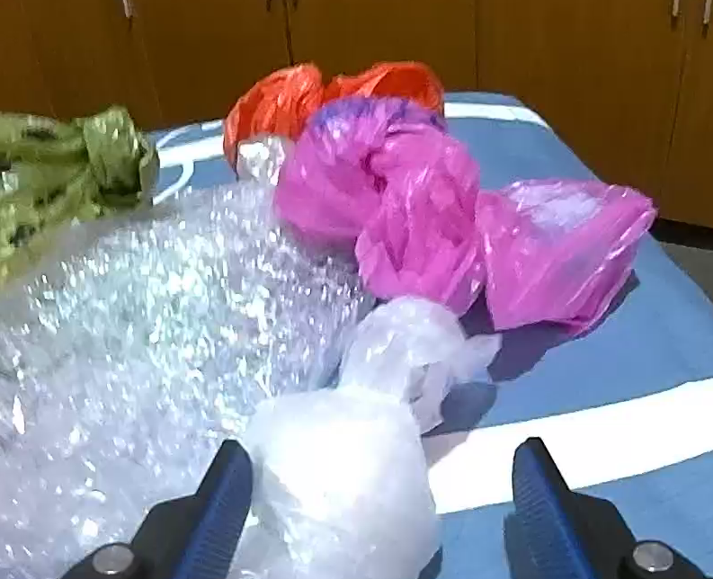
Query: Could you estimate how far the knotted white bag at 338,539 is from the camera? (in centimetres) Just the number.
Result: 10.4
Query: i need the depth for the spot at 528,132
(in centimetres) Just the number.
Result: 33.5
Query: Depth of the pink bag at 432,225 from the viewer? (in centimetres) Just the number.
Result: 17.7
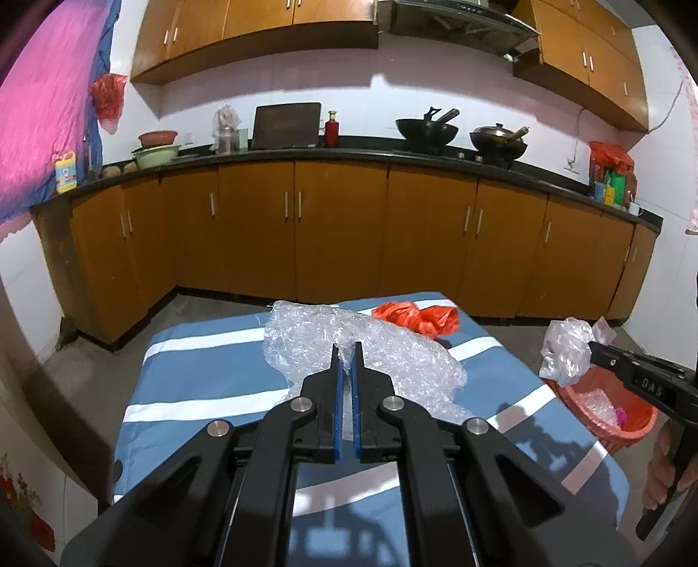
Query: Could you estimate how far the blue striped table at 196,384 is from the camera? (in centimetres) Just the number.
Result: 29.2
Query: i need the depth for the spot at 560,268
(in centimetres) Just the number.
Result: 106.1
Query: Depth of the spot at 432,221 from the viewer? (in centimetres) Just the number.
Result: 105.7
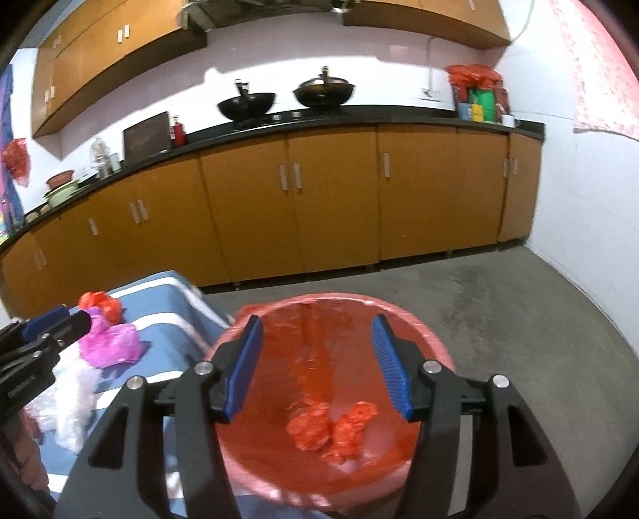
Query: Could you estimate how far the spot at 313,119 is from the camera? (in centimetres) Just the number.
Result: 85.9
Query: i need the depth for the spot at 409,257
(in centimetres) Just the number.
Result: 132.0
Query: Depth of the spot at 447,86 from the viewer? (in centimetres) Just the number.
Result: 121.6
